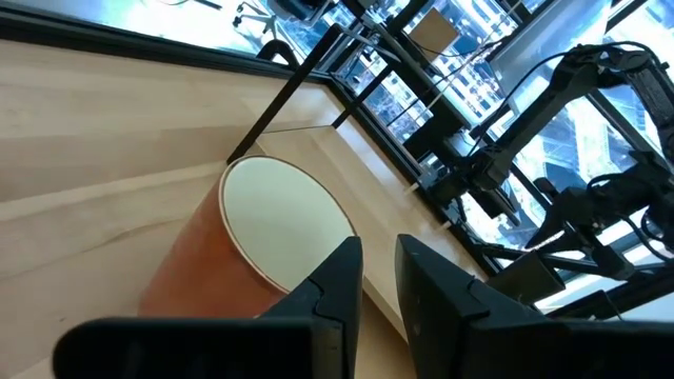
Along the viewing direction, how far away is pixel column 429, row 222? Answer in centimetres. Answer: 68.8
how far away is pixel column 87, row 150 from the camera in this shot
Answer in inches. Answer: 10.3
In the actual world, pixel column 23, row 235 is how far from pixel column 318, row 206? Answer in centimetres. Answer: 17.4
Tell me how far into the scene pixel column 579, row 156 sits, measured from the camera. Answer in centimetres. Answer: 276.1
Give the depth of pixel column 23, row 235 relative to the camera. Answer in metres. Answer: 0.198
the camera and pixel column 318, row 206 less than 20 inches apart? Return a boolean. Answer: true
